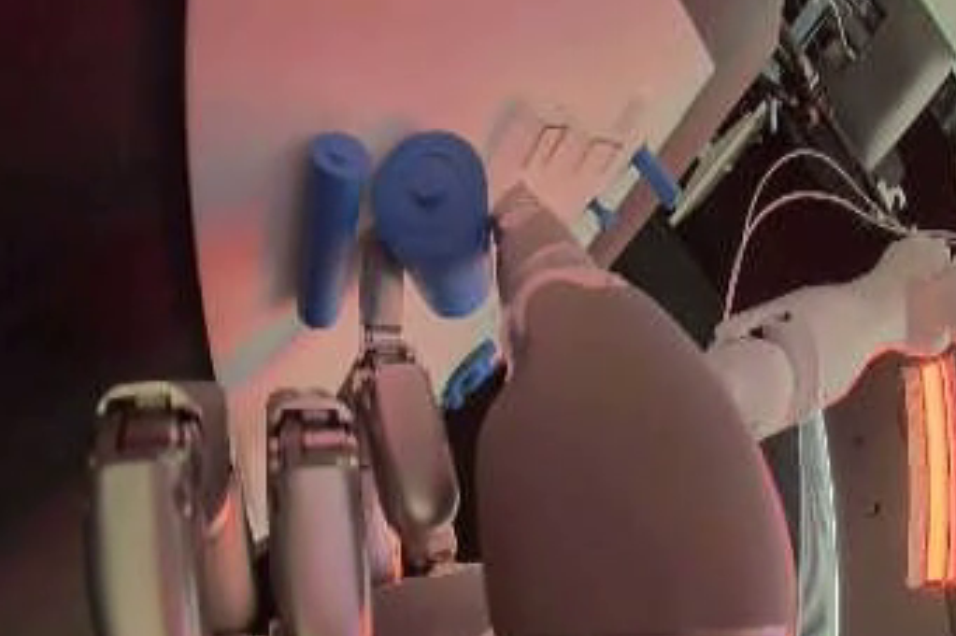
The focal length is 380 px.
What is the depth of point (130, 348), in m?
0.080
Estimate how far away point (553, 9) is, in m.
0.100
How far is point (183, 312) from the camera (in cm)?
8.8
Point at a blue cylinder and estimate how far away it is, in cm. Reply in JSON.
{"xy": [337, 163], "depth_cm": 7.5}
